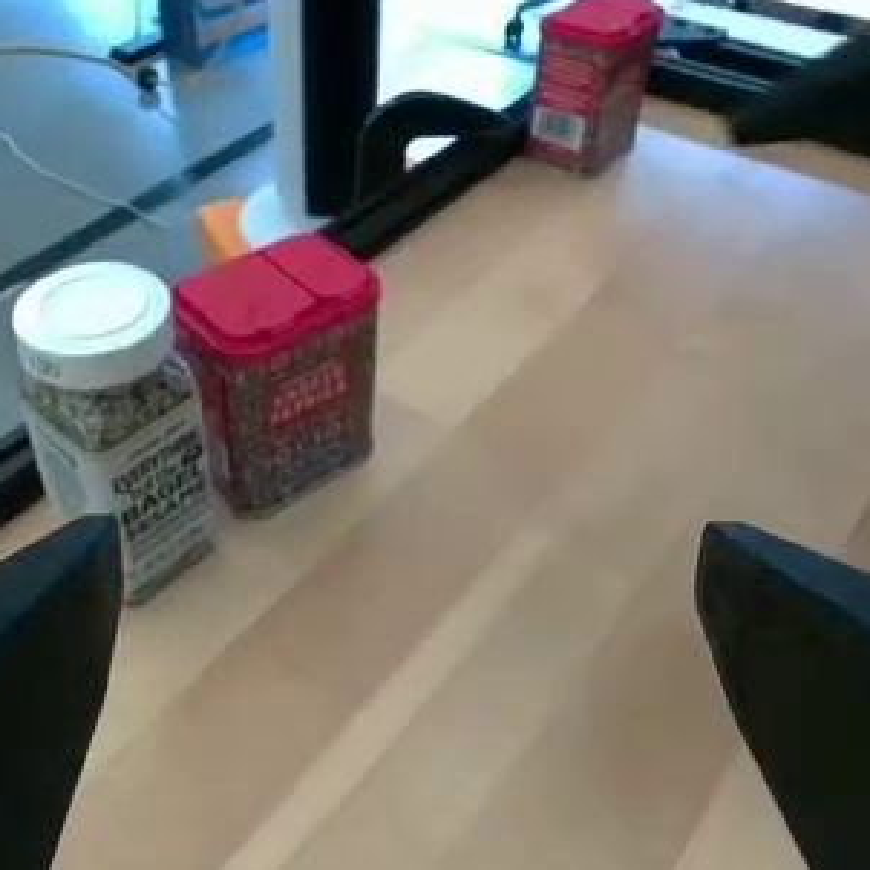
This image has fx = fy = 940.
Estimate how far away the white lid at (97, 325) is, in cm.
26.0
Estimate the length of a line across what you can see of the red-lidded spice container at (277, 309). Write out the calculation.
Actual span ≈ 8.9 cm
Opposite edges: (262, 251), (321, 480)
Span in pixels = √((321 − 262)² + (480 − 251)²) = 236 px
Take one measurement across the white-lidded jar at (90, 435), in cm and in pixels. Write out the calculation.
Actual span ≈ 5.2 cm
Opposite edges: (33, 447), (197, 415)
Span in pixels = √((197 − 33)² + (447 − 415)²) = 167 px
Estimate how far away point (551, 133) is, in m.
0.520
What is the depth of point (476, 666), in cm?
29.7
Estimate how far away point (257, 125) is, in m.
2.521
